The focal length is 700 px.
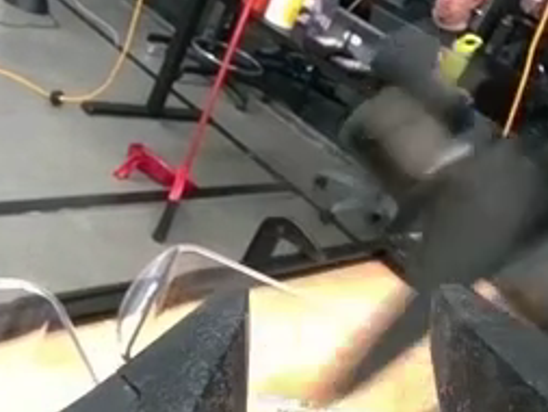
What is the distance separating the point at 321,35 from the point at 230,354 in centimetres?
240.2

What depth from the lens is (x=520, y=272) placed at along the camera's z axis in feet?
0.723

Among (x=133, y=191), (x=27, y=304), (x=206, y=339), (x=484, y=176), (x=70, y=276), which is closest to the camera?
(x=206, y=339)

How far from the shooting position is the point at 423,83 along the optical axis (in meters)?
0.236

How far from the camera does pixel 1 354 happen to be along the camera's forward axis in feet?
1.322

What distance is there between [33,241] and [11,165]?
0.417 meters

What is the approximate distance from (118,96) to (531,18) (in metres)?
1.972

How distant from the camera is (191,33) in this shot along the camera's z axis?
3.059 m

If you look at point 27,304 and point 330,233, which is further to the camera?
point 330,233

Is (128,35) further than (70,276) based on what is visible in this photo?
Yes

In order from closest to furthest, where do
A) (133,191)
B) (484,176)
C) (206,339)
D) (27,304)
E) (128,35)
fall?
1. (206,339)
2. (484,176)
3. (27,304)
4. (133,191)
5. (128,35)

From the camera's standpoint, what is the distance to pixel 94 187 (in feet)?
8.021

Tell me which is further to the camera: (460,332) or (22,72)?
(22,72)

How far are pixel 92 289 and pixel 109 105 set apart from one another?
8.454ft

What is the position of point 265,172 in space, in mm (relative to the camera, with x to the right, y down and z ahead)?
(-41, -156, 3227)

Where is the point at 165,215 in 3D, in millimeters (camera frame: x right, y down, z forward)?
(-377, 33, 2441)

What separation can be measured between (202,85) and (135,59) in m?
0.374

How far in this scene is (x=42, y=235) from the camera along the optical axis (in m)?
2.092

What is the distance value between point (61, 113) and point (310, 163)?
1287 mm

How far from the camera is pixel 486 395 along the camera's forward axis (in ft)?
0.272

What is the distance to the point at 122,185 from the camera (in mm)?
2552

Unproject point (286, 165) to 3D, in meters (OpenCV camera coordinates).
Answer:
(0.061, -0.195, 3.390)

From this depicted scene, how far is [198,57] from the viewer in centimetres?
374.8
